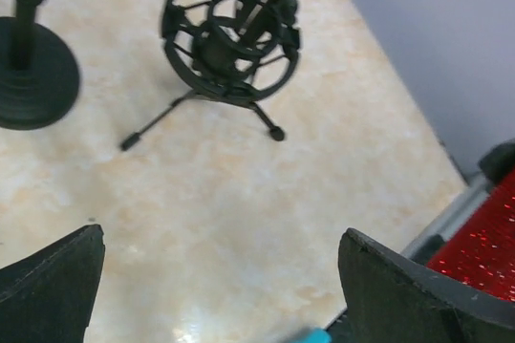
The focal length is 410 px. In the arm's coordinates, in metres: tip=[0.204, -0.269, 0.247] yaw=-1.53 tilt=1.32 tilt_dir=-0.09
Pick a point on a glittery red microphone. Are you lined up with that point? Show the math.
Glittery red microphone: pixel (512, 238)
Where the gripper would land if lowered straight down: (85, 310)
Offset right in the image: about 0.126 m
Offset up in the image: about 0.008 m
Image right, in the arm's axes = (cos(yaw), sin(yaw)) = (cos(-1.53), sin(-1.53)) = (0.041, -0.999)
Image up, in the arm's axes = (-sin(yaw), cos(yaw)) = (0.999, 0.041)
Move = offset right * image right + offset up * image up = 0.126 * (0.041, -0.999) + 0.008 * (0.999, 0.041) = (0.013, -0.126) m
New position = tip + move = (0.204, -0.269) + (0.013, -0.126) = (0.217, -0.395) m
Length of the move = sqrt(0.013^2 + (-0.126)^2) = 0.127 m
Lined up (within 0.02 m)? 0.127 >= 0.02, so no
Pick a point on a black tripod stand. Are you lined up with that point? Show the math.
Black tripod stand: pixel (270, 1)
Where the gripper would land if lowered straight down: (85, 310)
Offset right in the image: about 0.062 m
Offset up in the image: about 0.188 m
Image right, in the arm's axes = (cos(yaw), sin(yaw)) = (cos(-1.53), sin(-1.53)) = (0.041, -0.999)
Image up, in the arm's axes = (-sin(yaw), cos(yaw)) = (0.999, 0.041)
Move = offset right * image right + offset up * image up = 0.062 * (0.041, -0.999) + 0.188 * (0.999, 0.041) = (0.190, -0.054) m
New position = tip + move = (0.204, -0.269) + (0.190, -0.054) = (0.394, -0.323) m
Length of the move = sqrt(0.190^2 + (-0.054)^2) = 0.198 m
Lined up (within 0.02 m)? 0.198 >= 0.02, so no
